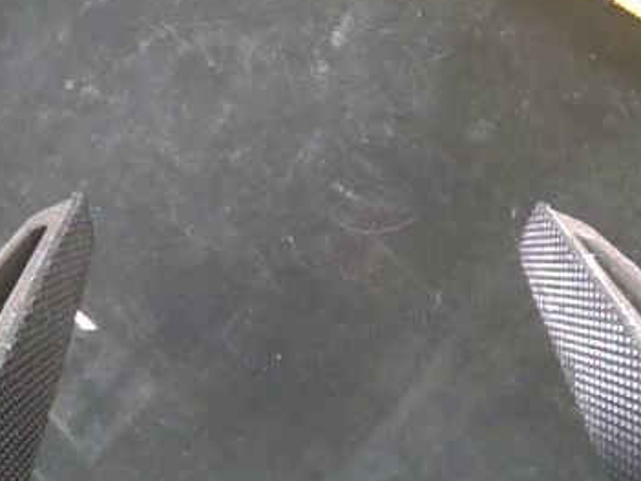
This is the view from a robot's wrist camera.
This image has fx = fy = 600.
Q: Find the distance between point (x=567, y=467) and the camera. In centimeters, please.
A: about 24.9 cm
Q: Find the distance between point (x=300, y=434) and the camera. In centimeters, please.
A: about 25.6 cm
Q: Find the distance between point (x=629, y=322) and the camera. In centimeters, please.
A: about 9.2 cm
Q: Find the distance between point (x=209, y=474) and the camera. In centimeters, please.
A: about 25.5 cm
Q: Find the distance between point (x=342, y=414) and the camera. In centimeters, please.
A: about 25.6 cm
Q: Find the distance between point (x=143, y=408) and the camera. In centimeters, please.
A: about 26.1 cm
